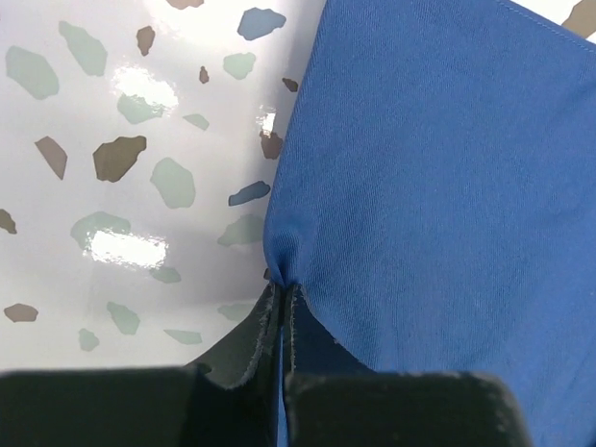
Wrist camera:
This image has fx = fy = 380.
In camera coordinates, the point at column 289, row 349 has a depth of 84mm.
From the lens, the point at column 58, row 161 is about 123mm away.
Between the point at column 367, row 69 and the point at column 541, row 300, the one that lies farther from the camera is the point at column 541, row 300.
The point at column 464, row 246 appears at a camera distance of 157mm.
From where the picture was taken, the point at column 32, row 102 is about 117mm away.
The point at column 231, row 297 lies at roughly 150mm from the camera.
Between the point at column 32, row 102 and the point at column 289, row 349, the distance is 109mm.
